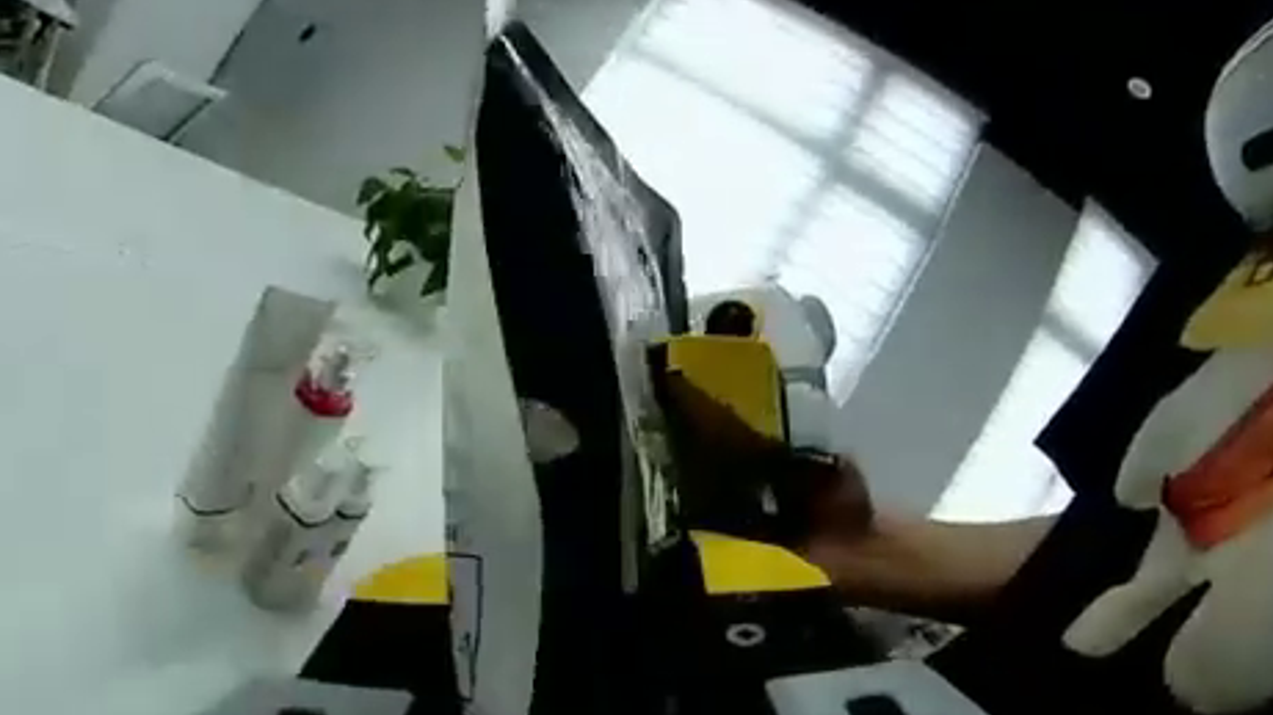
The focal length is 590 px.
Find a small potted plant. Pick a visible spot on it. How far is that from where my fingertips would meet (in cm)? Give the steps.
Where the fingertips would meet: pixel (551, 498), depth ~ 12.4 cm
Small potted plant: pixel (404, 208), depth ~ 110.0 cm
Forward = object depth - fingertip depth = 110.0 - 12.4 = 97.6 cm
Right of the fingertips ~ -30.5 cm
Down from the fingertips ~ -17.7 cm
Straight-line distance = sqrt(forward**2 + right**2 + down**2) = sqrt(97.6**2 + (-30.5)**2 + (-17.7)**2) = 103.8 cm
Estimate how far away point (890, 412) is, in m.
2.182
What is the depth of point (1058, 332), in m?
2.001
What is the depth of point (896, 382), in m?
2.198
